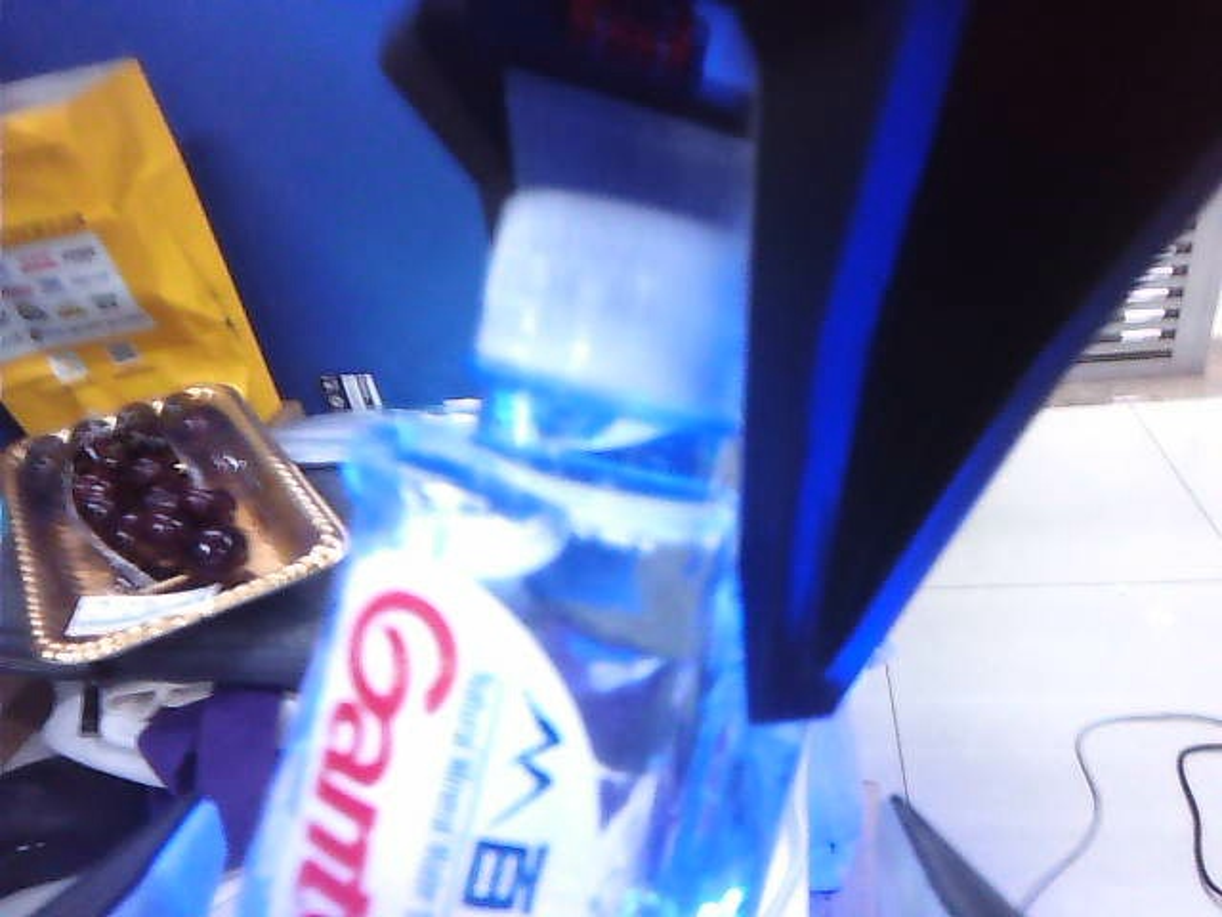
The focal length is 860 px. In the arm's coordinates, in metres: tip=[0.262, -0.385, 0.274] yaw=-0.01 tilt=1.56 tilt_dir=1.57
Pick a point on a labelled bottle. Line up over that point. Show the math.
Labelled bottle: at (516, 690)
Where the gripper would land: (542, 808)
Offset right in the image ≈ 0.006 m (measured in the arm's xy plane; from this camera angle, the point appears left of the landing spot)
Offset up in the image ≈ -0.012 m (measured in the arm's xy plane; from this camera angle, the point appears above the landing spot)
Image right, in the arm's axes = (cos(yaw), sin(yaw)) = (cos(-0.01), sin(-0.01)) = (1.000, -0.010)
Image up, in the arm's axes = (-sin(yaw), cos(yaw)) = (0.010, 1.000)
Move = offset right * image right + offset up * image up = 0.006 * (1.000, -0.010) + (-0.012) * (0.010, 1.000) = (0.006, -0.012) m
Goal = tip + move = (0.262, -0.385) + (0.006, -0.012) = (0.268, -0.397) m
Length of the move = sqrt(0.006^2 + (-0.012)^2) = 0.013 m
Lined up before the move (within 0.02 m)? 0.013 < 0.02, so yes
